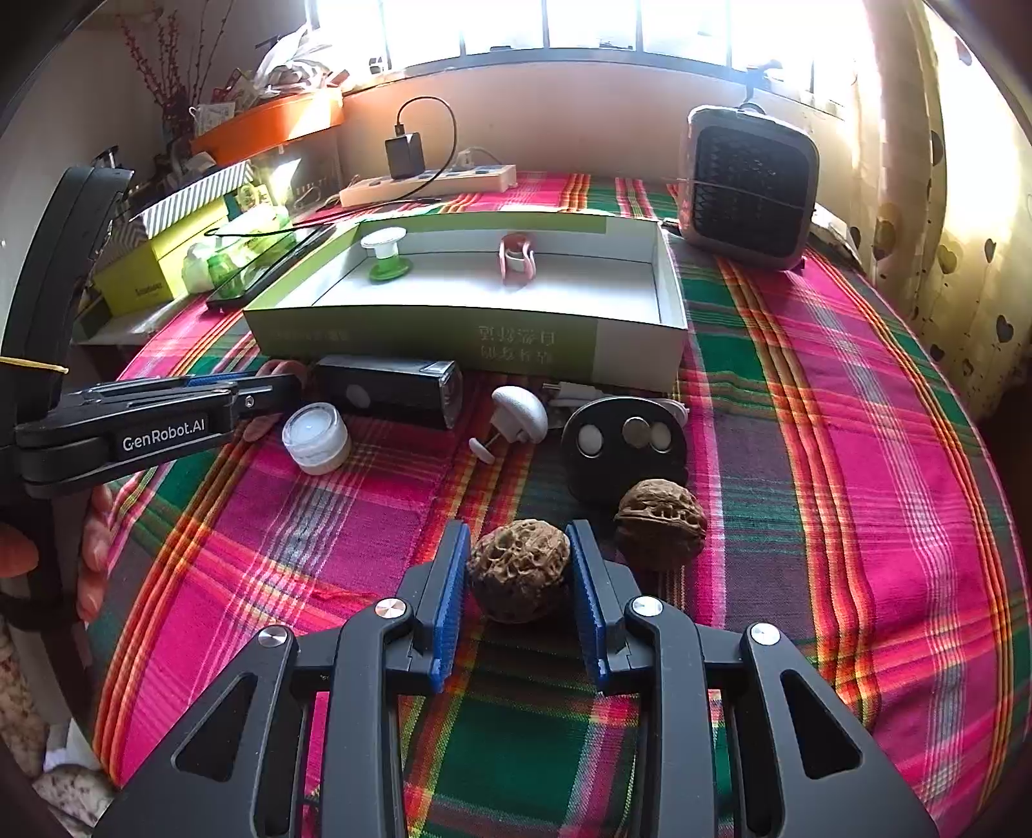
### With pixel x growing to the right, is the x of the walnut located at <517, 565> minus the x of the small heater located at <747, 187> positive or negative?
a. negative b. positive
a

### If the small heater located at <747, 187> were pushed straight toward the walnut located at <517, 565>, which way would it move from the camera's view, left or right?
a. right b. left
b

### For a time-of-flight sensor at the lens, would the walnut located at <517, 565> or the small heater located at <747, 187> return its echo later? Choose the walnut located at <517, 565> or the small heater located at <747, 187>.
a. the small heater b. the walnut
a

### If the two objects were actually the same size, which would look bigger in the image, the small heater located at <747, 187> or the walnut located at <517, 565>?
a. the walnut b. the small heater
a

### Scanning the photo from top to bottom, do you reach the small heater located at <747, 187> before the walnut located at <517, 565>?
a. yes b. no
a

